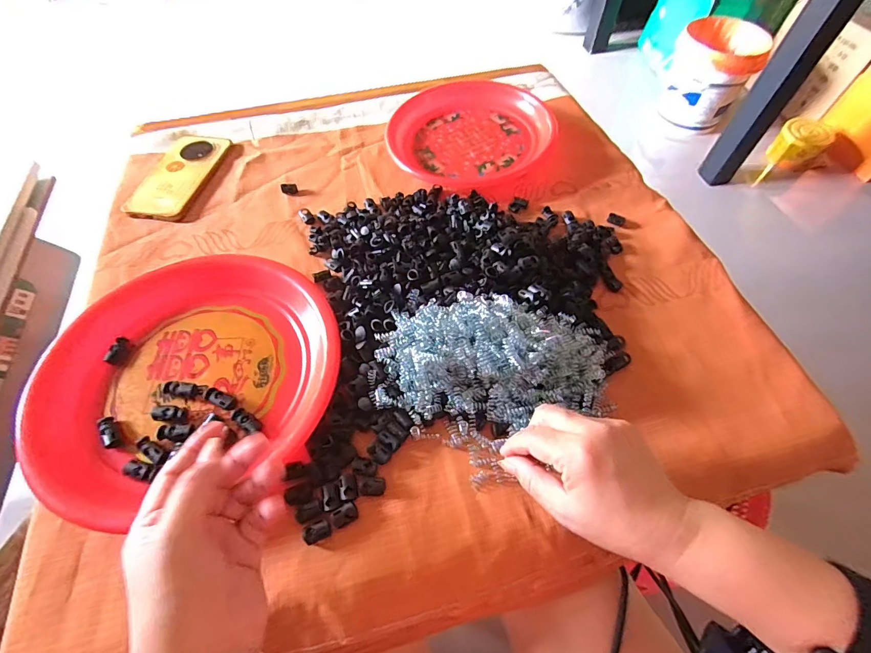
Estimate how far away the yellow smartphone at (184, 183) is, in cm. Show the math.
Edge pixels: (121, 210), (232, 142)
Actual size across the view ≈ 17.1 cm
Size in the image = √((232 - 121)² + (210 - 142)²) = 130 px
Focal length ≈ 400 px
Distance from the camera = focal length × actual size / size in the image = 400 × 17.1 / 130 = 52.6 cm
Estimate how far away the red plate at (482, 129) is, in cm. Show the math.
Edge pixels: (386, 127), (555, 143)
Actual size across the view ≈ 23.3 cm
Size in the image = √((555 - 386)² + (143 - 127)²) = 170 px
Distance from the camera = focal length × actual size / size in the image = 400 × 23.3 / 170 = 54.8 cm
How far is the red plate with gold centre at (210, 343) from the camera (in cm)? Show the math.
Edge pixels: (15, 453), (335, 319)
Actual size across the view ≈ 31.7 cm
Size in the image = √((335 - 15)² + (453 - 319)²) = 347 px
Distance from the camera = focal length × actual size / size in the image = 400 × 31.7 / 347 = 36.5 cm
